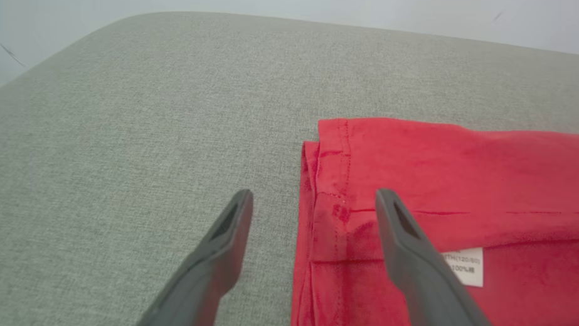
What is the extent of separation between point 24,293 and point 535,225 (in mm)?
262

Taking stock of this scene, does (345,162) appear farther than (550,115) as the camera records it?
No

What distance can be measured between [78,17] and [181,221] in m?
0.703

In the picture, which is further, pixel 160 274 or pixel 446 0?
pixel 446 0

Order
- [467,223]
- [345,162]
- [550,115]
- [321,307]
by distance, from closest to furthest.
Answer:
[321,307] → [467,223] → [345,162] → [550,115]

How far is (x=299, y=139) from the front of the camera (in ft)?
0.672

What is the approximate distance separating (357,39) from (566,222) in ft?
0.875

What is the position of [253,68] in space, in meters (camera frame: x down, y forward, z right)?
(-0.084, 0.279, -0.031)

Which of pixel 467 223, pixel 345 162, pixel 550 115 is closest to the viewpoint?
pixel 467 223

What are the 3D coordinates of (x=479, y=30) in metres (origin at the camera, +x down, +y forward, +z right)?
(-0.248, 0.552, 0.354)

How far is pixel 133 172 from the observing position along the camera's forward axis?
7.41 inches

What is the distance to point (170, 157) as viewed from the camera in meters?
0.196

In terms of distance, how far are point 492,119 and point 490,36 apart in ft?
1.455

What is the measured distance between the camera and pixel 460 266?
5.42 inches

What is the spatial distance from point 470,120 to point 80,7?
2.471ft

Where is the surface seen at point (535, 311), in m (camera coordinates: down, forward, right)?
(0.069, 0.124, 0.115)

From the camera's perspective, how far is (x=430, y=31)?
57.0 cm

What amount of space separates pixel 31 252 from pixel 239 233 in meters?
0.136

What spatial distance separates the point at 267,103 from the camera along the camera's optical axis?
0.771 ft

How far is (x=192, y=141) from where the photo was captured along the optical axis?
0.674 ft

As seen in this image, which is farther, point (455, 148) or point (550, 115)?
point (550, 115)

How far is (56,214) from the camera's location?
6.69 inches

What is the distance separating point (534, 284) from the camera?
0.132m
